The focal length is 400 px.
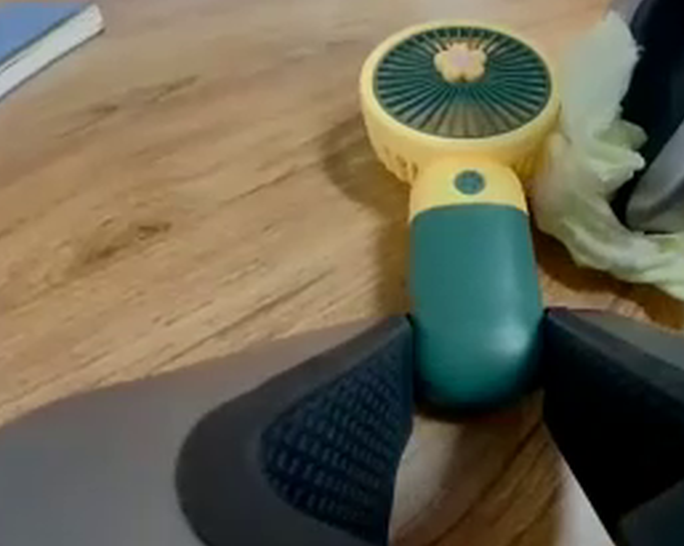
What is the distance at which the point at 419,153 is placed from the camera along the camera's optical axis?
0.391 feet

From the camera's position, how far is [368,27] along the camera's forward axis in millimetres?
243

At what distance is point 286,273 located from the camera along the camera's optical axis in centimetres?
14.6

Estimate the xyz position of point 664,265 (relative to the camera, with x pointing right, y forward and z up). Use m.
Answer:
(0.103, 0.108, -0.005)

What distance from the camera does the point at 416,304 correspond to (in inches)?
4.35

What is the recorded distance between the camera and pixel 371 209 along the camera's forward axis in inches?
6.19

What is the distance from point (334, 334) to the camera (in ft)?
0.322

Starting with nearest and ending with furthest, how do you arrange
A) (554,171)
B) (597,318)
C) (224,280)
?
(597,318) → (554,171) → (224,280)

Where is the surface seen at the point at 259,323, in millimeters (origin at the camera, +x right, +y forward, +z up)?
(-26, 137, -16)

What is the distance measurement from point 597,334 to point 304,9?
290 mm

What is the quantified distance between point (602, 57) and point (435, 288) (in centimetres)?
9.1

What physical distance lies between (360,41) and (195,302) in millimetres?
188

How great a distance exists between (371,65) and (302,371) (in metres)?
0.101

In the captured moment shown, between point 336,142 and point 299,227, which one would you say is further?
point 336,142

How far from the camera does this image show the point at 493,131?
11.3cm

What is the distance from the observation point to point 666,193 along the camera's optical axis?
87 millimetres

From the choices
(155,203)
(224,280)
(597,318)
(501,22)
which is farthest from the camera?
(501,22)

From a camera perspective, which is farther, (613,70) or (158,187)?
(158,187)

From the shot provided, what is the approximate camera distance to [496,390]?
10.2cm

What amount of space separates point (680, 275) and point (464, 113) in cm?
9.3

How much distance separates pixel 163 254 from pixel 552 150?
140mm

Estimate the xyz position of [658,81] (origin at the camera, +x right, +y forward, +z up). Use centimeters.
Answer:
(10.6, 9.7, 5.9)
